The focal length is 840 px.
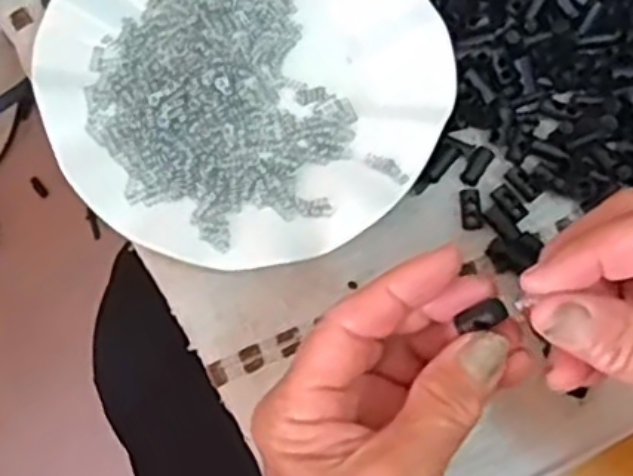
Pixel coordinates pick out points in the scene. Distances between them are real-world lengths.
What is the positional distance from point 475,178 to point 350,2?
0.10 metres

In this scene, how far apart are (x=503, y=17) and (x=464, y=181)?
7.9 cm

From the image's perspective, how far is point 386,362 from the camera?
1.084 ft

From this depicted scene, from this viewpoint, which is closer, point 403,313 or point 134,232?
point 403,313

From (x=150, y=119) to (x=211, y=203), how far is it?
0.05 meters

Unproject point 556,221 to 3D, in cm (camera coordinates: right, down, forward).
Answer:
(11.0, -0.8, 40.0)

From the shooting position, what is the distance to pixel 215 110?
1.277 feet

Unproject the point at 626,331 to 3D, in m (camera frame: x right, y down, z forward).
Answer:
(0.098, 0.029, 0.282)

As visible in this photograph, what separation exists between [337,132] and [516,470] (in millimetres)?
167

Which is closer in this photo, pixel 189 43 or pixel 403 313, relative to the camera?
pixel 403 313

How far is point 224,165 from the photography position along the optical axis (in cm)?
38.6

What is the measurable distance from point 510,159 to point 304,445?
0.18m

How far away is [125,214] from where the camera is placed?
37.0cm

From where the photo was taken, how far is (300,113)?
0.40 metres

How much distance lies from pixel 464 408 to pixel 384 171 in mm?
127

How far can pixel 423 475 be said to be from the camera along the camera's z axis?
11.11 inches

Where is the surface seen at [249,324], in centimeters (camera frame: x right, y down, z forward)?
(-3.1, 3.8, 38.2)

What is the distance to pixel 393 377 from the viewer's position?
33.0 cm

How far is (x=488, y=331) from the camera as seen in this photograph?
29.8 centimetres

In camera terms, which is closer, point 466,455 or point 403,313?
point 403,313

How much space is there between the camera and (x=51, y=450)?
2.805ft
